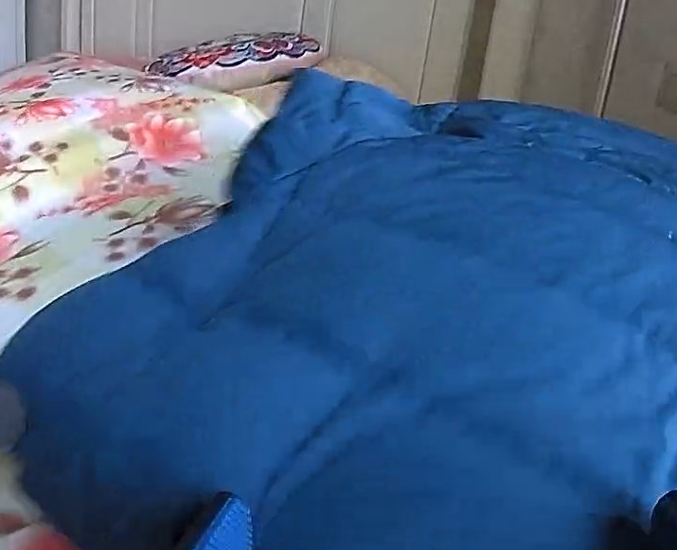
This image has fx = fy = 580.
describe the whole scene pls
A large, wrinkled blue padded item covers most of the view, lying on white fabric with pink and red flowers. Behind it is a pillow-like item with a colorful patterned edge, in front of beige panels that look like cabinet or wardrobe doors. Part of a blue gripper finger shows at the bottom edge, with a dark piece in the lower right corner.

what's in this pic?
A blue quilted fabric item, like a comforter or padded garment, is spread out over floral bedding.

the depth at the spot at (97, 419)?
0.128 m.

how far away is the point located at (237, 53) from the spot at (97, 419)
0.987 m.

